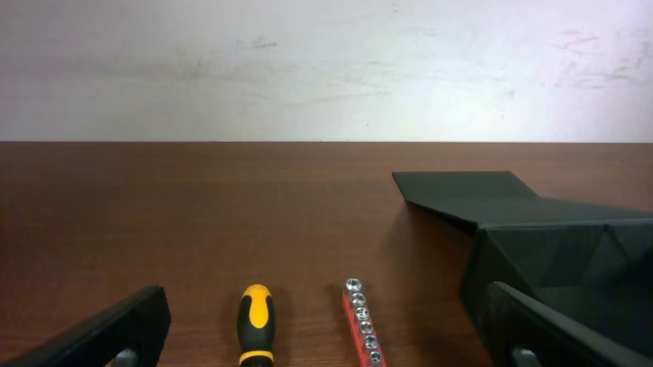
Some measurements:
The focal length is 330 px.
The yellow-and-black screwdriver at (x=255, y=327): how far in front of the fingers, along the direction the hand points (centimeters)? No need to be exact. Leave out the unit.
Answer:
11
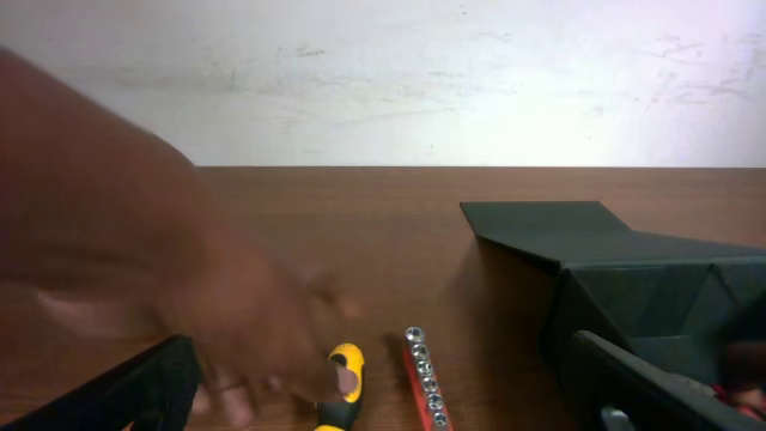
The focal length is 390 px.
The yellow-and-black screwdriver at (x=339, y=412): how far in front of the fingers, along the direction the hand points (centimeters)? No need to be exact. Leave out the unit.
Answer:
10
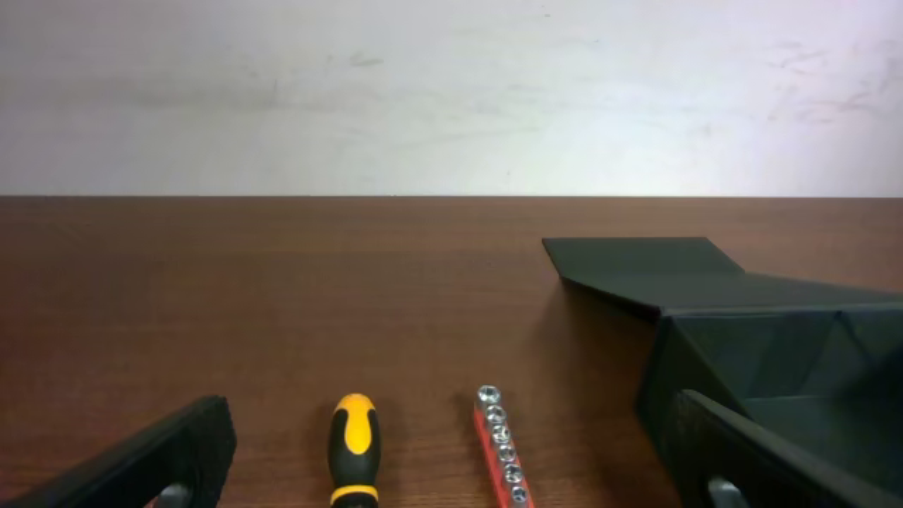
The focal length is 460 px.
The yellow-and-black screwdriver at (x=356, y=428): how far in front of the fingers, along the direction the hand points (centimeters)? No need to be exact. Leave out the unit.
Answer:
12
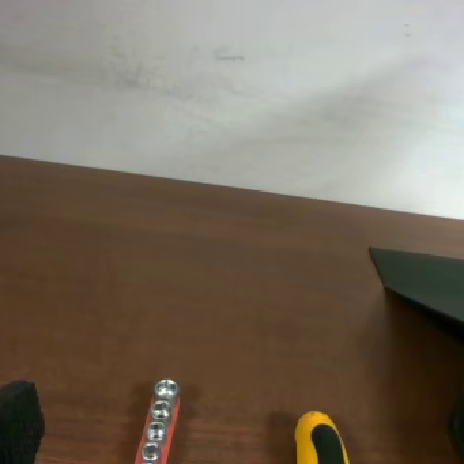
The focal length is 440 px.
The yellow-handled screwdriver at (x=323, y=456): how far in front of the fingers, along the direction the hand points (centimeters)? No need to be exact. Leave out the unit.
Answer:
10
